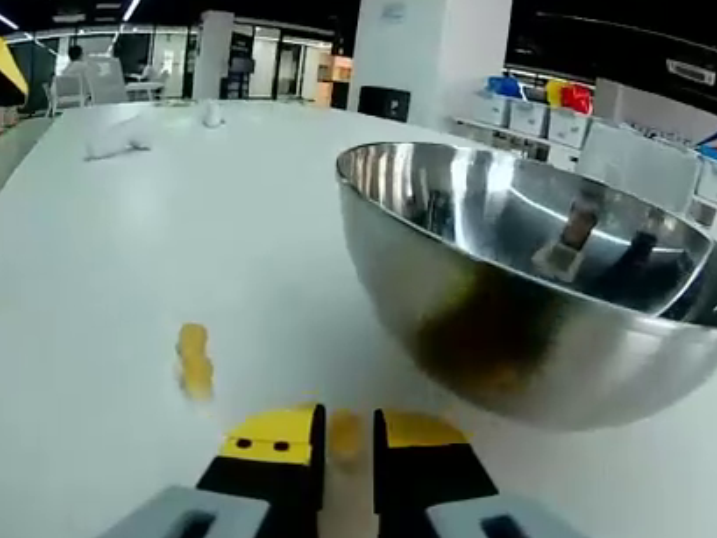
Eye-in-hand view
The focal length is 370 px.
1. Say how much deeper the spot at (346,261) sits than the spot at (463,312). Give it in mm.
179
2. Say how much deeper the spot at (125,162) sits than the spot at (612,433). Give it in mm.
284
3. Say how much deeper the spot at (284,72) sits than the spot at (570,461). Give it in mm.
5278
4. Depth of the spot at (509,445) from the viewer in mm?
132
